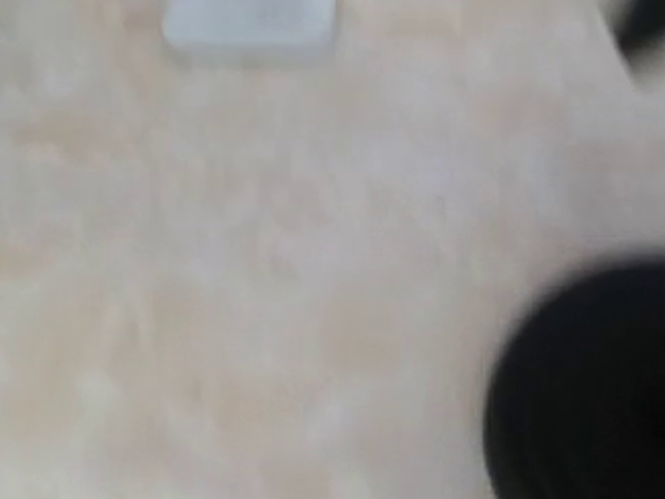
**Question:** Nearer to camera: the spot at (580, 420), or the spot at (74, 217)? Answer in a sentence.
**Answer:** The nearer to the camera, of the spot at (580, 420) and the spot at (74, 217), is the spot at (580, 420).

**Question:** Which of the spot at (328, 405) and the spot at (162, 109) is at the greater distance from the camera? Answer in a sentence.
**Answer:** Comparing the spot at (162, 109) and the spot at (328, 405), the more distant object is the spot at (162, 109).

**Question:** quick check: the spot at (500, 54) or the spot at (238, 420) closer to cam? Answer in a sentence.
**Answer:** Looking at the spot at (500, 54) and the spot at (238, 420), the camera sits closer to the spot at (238, 420).

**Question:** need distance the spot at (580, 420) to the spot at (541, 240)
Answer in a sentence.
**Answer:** The vector from the spot at (580, 420) to the spot at (541, 240) has a length of 6.9 centimetres.

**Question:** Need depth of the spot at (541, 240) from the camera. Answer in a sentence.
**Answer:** The distance from the camera to the spot at (541, 240) is 35.3 centimetres.

